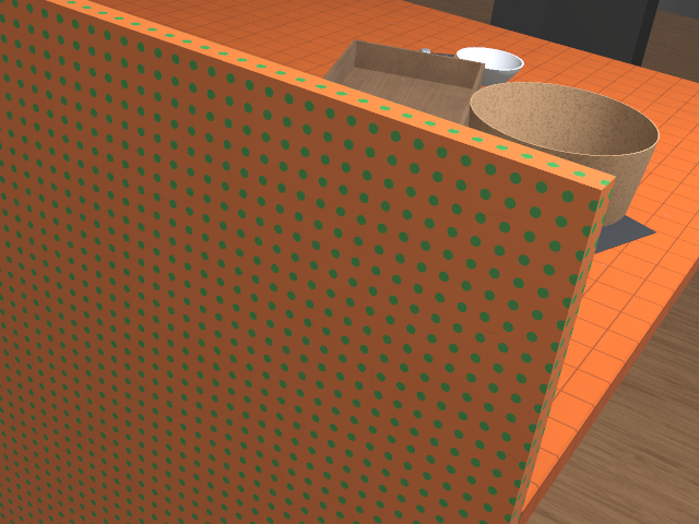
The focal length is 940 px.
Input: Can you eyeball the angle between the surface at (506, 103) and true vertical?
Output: 7°
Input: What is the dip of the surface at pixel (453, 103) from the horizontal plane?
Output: 0°
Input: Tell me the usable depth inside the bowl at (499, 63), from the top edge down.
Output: 2.7 centimeters
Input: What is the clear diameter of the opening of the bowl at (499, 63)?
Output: 8.8 centimeters
